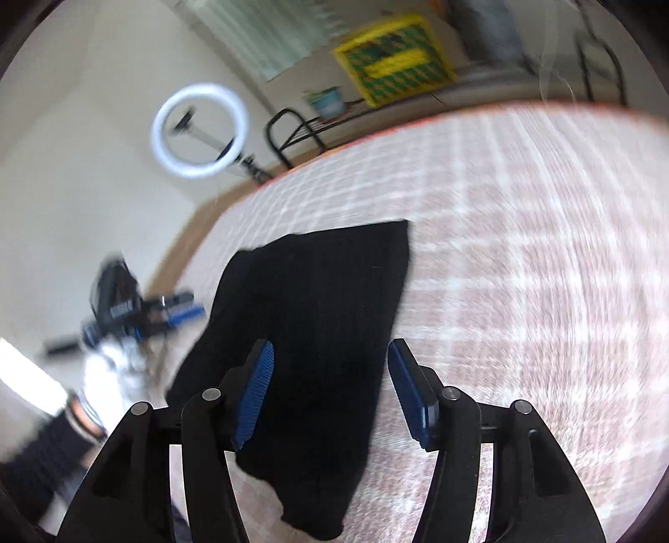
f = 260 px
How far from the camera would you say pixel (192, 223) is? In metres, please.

2.433

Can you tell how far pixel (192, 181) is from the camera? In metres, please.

2.201

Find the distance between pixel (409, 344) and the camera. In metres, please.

0.168

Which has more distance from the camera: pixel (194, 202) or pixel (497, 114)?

pixel (194, 202)

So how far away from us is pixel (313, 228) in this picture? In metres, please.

0.321

